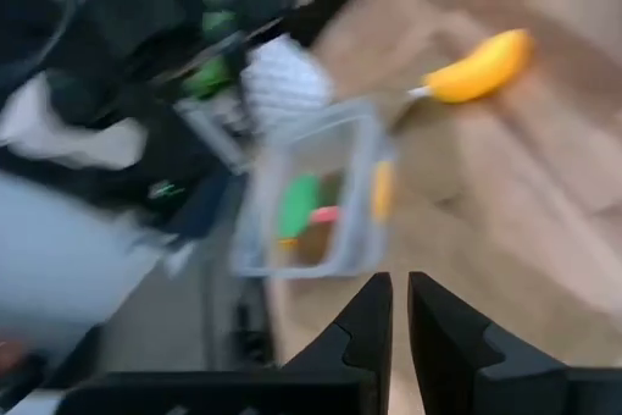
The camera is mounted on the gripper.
[request] Would a ruler show the curved yellow toy banana located at <476, 75> as wider than 0.02 m?
[a] No [b] Yes
[reply] b
[request] Looking at this photo, what's the depth of the curved yellow toy banana located at <476, 75>?
[a] 0.033 m [b] 0.336 m [c] 0.072 m [d] 0.156 m
[reply] b
[request] Need the curved yellow toy banana located at <476, 75>'s length.
[a] 0.059 m [b] 0.094 m [c] 0.023 m [d] 0.037 m
[reply] b
